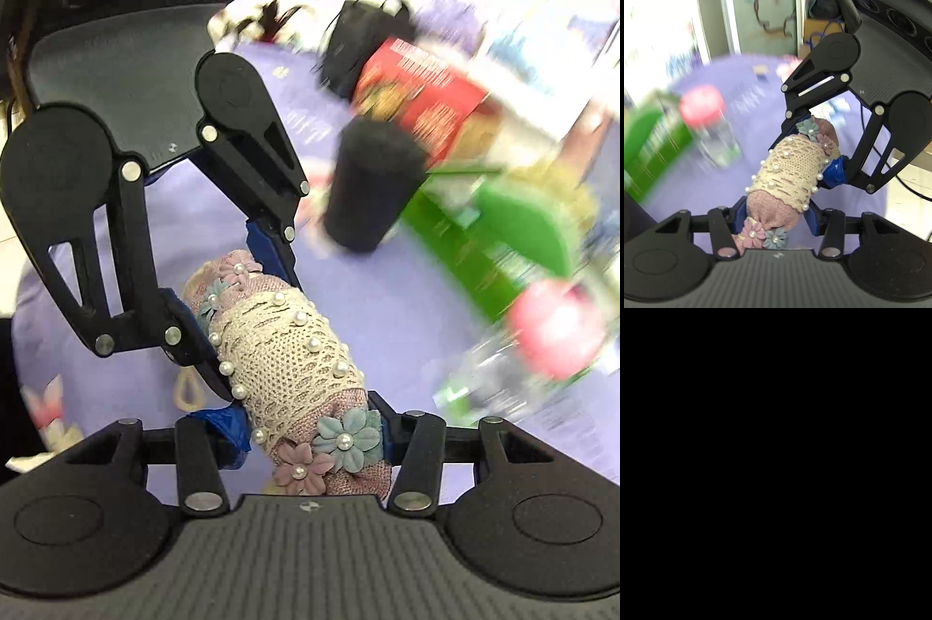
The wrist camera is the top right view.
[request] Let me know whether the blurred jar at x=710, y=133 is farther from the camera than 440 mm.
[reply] No
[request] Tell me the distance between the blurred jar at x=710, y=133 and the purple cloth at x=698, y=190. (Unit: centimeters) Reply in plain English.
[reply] The purple cloth at x=698, y=190 lies at a distance from the blurred jar at x=710, y=133 of about 10.5 cm.
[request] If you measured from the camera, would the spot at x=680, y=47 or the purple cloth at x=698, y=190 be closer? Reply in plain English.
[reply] Out of the spot at x=680, y=47 and the purple cloth at x=698, y=190, closest to the camera is the purple cloth at x=698, y=190.
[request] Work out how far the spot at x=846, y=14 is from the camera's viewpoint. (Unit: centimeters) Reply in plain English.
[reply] Measured from the camera, the spot at x=846, y=14 is 92.4 cm away.
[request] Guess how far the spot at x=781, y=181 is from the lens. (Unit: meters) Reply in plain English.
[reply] From where the picture was taken, the spot at x=781, y=181 is about 0.122 m away.
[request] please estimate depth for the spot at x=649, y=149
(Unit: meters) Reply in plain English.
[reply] The spot at x=649, y=149 is at a depth of 0.263 m.
